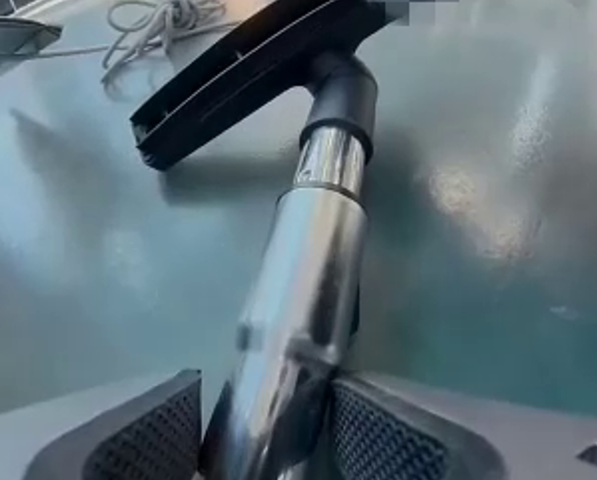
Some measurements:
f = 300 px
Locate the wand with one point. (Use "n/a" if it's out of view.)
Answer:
302,253
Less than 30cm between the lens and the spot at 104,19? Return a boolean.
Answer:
false
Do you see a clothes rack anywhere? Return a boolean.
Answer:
false
